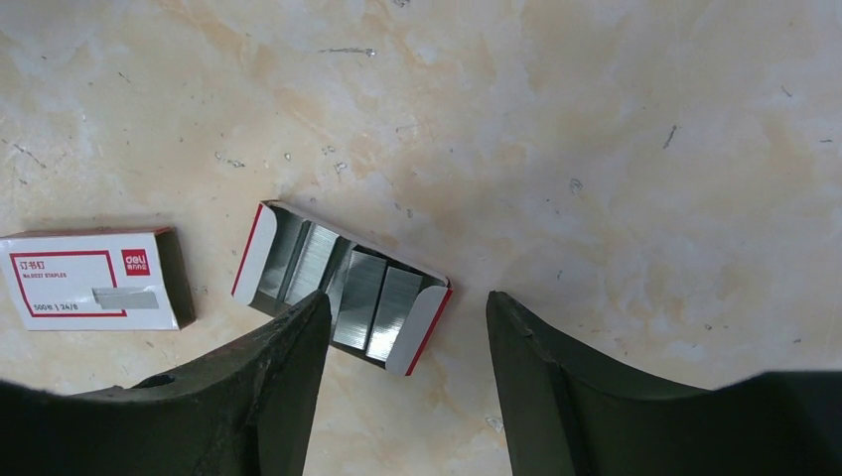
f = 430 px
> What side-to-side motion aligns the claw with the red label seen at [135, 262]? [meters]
left: 0.099 m
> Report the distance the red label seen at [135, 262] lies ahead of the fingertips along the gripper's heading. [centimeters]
1.3 cm
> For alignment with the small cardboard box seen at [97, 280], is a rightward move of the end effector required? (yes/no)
no
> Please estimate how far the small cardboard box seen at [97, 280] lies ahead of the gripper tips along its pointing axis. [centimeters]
1.1 cm
